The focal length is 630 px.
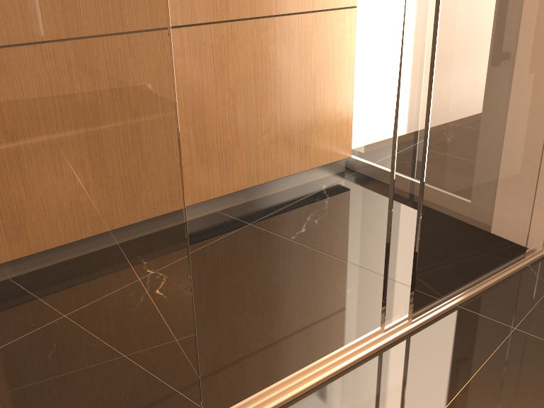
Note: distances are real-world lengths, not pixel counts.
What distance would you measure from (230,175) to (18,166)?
1.89 meters

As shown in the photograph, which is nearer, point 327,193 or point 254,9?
point 254,9

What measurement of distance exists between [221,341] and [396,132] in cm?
95

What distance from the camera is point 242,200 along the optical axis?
328 centimetres

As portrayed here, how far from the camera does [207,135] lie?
2.95 meters

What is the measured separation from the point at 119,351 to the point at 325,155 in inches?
84.2

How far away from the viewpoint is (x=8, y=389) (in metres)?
1.38

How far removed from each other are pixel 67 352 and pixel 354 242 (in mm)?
1664

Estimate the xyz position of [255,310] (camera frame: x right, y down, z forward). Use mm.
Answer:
(-61, 403, 2383)

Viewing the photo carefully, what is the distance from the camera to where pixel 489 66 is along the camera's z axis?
2.02 metres

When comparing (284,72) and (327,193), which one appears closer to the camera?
(284,72)

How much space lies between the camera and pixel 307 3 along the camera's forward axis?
3051 millimetres

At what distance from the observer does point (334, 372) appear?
2.02 m

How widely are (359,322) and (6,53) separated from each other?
156 centimetres

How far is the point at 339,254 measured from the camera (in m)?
2.77

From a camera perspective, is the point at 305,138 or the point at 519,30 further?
the point at 305,138

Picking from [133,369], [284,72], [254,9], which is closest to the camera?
[133,369]

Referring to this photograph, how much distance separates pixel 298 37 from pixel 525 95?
49.0 inches

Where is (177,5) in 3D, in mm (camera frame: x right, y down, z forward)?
(-392, -830, 2646)

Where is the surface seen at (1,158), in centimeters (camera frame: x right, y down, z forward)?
(-51, -9, 121)

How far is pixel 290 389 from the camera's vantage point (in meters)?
1.96

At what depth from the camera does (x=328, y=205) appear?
128 inches

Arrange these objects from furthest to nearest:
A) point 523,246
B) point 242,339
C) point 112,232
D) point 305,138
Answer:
point 305,138 > point 523,246 > point 242,339 > point 112,232
